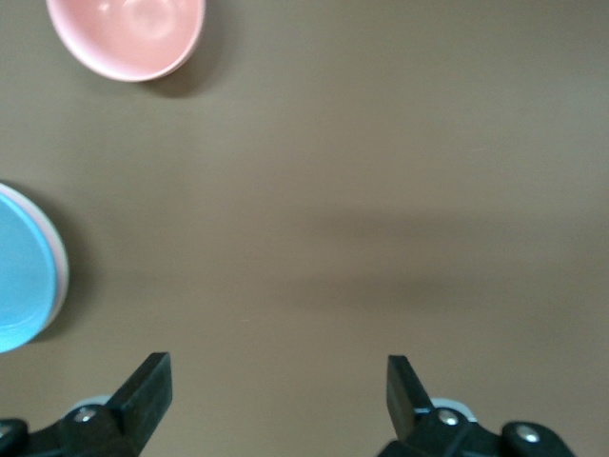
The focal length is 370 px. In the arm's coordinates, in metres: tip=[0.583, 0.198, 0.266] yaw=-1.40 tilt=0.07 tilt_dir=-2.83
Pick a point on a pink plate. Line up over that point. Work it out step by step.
Pink plate: pixel (129, 40)
Going straight down, the gripper lands at: (292, 239)
Offset right in the picture ≈ -0.164 m
Offset up in the picture ≈ 0.214 m
Picture right, in the arm's axes = (cos(yaw), sin(yaw)) = (cos(-1.40), sin(-1.40)) = (0.170, -0.985)
Picture up, in the arm's axes = (-sin(yaw), cos(yaw)) = (0.985, 0.170)
Move = offset right × picture right + offset up × picture up = -0.164 × (0.170, -0.985) + 0.214 × (0.985, 0.170) = (0.183, 0.198) m
Goal = tip + move = (0.583, 0.198) + (0.183, 0.198) = (0.766, 0.396) m
Length of the move = √(0.183² + 0.198²) = 0.270 m
Lined up to begin with (within 0.02 m)? 0.270 ≥ 0.02, so no
